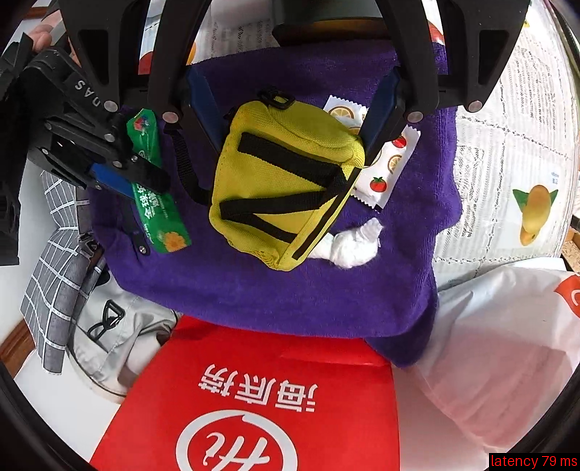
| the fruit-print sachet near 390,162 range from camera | 128 millimeters |
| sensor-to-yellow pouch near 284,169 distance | 105 millimeters |
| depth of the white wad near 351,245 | 151 millimeters |
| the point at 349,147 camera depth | 97 millimeters |
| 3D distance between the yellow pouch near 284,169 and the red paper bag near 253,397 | 166 millimeters |
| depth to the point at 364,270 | 162 millimeters |
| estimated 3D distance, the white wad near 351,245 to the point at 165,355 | 200 millimeters |
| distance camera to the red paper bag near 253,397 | 129 millimeters |
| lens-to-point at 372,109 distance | 86 millimeters |
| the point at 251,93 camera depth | 130 millimeters |
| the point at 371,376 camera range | 146 millimeters |
